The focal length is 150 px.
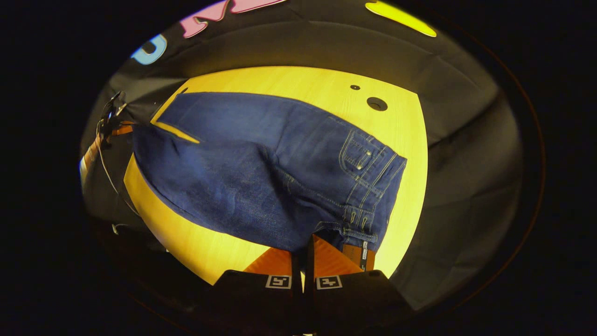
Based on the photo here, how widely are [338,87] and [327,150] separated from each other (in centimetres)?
21.1

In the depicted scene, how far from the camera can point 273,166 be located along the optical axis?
10.11 inches

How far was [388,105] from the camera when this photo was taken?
0.915ft

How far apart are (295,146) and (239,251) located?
0.239 m

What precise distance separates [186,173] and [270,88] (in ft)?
1.027

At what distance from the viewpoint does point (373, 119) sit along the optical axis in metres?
0.273

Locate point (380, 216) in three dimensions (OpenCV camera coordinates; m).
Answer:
(0.128, 0.080, 0.200)

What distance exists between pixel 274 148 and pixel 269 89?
21.4 centimetres

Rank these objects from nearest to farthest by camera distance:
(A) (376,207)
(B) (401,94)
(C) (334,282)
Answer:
1. (C) (334,282)
2. (A) (376,207)
3. (B) (401,94)

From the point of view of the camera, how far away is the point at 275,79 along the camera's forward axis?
35.6 cm

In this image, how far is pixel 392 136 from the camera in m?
0.255

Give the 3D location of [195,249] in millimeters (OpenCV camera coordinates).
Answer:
(-223, 191, 220)

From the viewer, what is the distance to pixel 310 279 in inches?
2.72

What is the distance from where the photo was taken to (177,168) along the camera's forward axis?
0.240 meters

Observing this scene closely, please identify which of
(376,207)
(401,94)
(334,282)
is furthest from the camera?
(401,94)

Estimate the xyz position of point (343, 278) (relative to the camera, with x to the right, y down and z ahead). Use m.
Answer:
(0.025, 0.070, 0.063)

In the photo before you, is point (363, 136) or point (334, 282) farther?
point (363, 136)

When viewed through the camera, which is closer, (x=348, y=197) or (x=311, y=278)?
(x=311, y=278)

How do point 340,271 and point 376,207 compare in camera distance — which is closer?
point 340,271

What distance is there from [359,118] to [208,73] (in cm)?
76.0

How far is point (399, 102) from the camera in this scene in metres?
0.277

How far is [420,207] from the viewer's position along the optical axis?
0.663ft

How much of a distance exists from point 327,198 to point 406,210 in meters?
0.150
